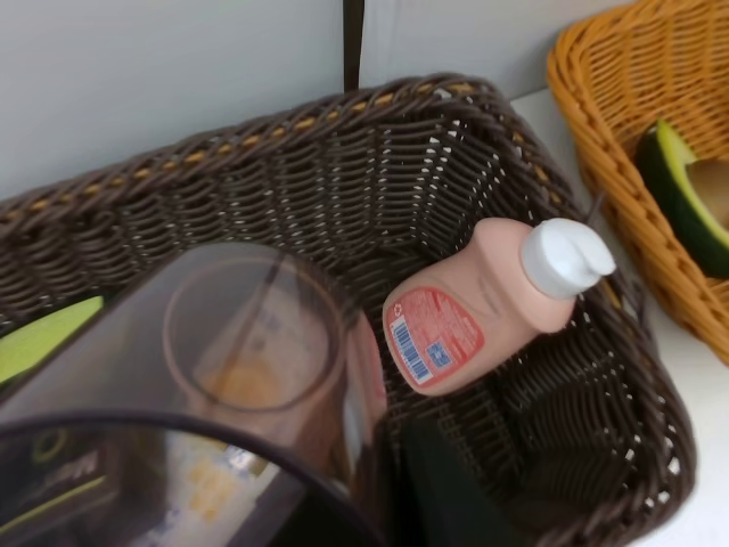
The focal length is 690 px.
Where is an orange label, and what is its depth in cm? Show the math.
Position in the image: (436, 336)
Opposite edges: (401, 297), (458, 369)
Size in the image = √((458 − 401)² + (369 − 297)²) = 92 px
Actual size ≈ 4.6 cm
Distance from the camera = focal length × actual size ÷ size in the image = 690 × 4.6 ÷ 92 = 34.5 cm
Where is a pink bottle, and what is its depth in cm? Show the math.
Position in the image: (467, 312)
Opposite edges: (466, 246), (524, 344)
Size in the image = √((524 − 466)² + (344 − 246)²) = 114 px
Actual size ≈ 4.9 cm
Distance from the camera = focal length × actual size ÷ size in the image = 690 × 4.9 ÷ 114 = 29.7 cm
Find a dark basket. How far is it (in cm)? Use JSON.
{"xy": [373, 182], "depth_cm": 36.2}
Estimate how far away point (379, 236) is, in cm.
37.8
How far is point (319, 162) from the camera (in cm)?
34.2
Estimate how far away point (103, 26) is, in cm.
33.4
